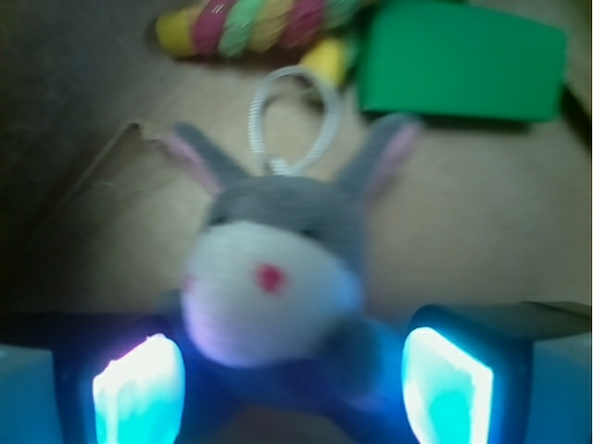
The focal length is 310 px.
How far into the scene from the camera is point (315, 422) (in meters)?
0.09

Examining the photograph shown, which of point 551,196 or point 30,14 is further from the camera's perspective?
point 551,196

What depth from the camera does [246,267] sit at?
0.167 ft

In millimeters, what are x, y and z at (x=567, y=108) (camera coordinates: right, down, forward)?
(101, -42, 97)

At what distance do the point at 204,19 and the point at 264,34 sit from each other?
1.8 cm

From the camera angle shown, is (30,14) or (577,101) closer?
(30,14)

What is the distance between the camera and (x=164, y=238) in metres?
0.09

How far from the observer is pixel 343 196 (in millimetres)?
63

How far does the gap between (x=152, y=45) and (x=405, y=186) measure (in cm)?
9.3

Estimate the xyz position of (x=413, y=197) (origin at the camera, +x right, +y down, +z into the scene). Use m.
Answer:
(0.042, -0.009, 0.096)

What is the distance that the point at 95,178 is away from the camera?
9.3cm

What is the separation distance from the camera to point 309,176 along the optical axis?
9.6 centimetres

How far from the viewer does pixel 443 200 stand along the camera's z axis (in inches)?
3.79

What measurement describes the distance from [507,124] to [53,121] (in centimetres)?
14.6

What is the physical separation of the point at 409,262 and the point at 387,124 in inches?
1.81

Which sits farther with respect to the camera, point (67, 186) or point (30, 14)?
point (67, 186)

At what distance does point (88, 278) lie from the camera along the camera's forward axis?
0.09m

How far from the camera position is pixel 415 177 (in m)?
0.10

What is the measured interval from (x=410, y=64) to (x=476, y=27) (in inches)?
0.85

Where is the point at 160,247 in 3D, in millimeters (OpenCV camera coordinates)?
(-36, 6, 91)

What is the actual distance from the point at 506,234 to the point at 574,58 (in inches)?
2.84
